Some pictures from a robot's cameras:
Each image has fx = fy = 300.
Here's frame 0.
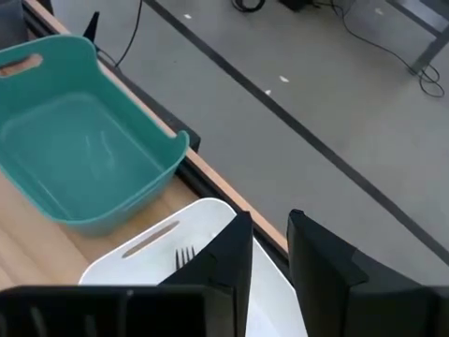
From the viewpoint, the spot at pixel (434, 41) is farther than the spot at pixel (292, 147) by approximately 0.5m.
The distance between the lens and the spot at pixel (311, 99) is 1.8m.
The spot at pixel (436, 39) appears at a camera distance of 2.1m.
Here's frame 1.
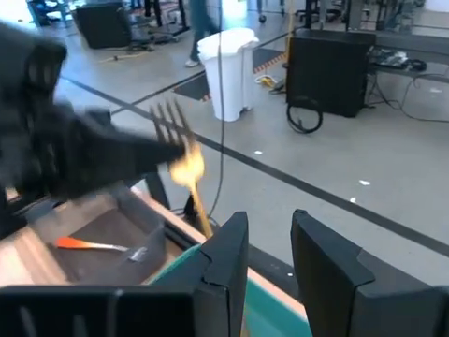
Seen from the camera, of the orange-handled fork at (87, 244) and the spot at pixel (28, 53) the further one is the orange-handled fork at (87, 244).
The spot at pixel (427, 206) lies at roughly 1.5m from the camera.
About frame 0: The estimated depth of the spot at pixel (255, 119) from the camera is 1.6m.
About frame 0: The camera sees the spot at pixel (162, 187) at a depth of 0.3m.
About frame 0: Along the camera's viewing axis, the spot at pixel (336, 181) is 1.5m out.
